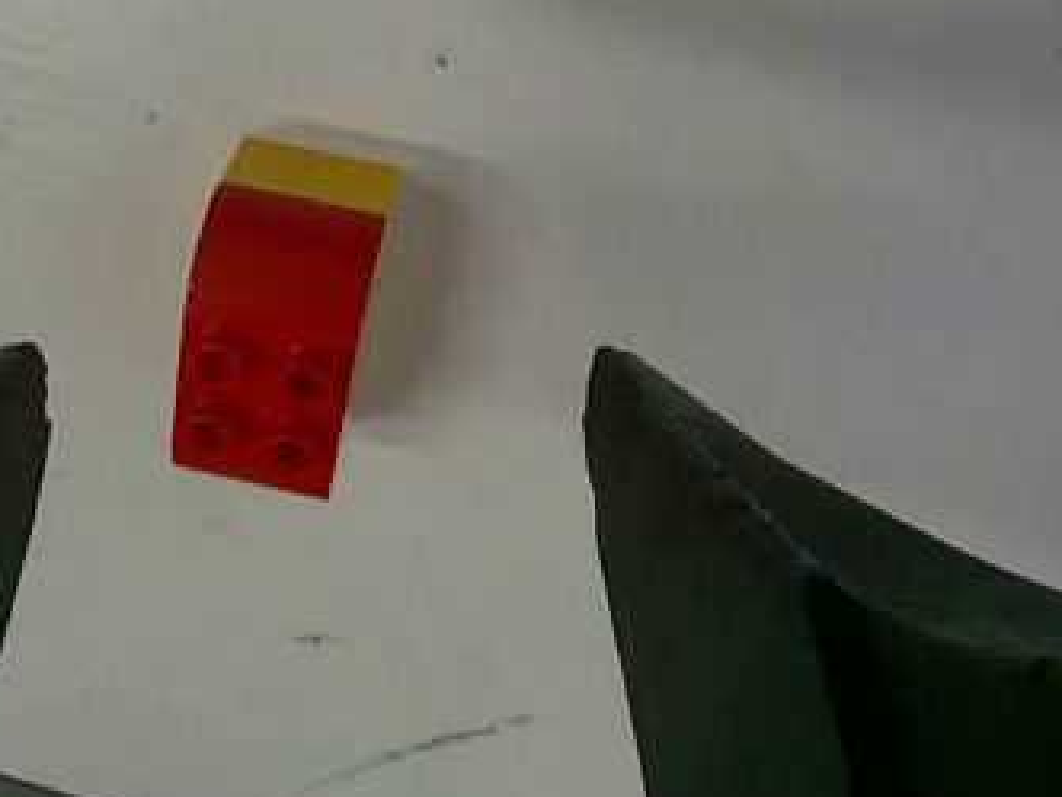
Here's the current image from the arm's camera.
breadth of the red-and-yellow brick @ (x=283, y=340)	0.032 m
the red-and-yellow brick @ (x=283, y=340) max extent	0.065 m
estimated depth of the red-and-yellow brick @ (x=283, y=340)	0.224 m
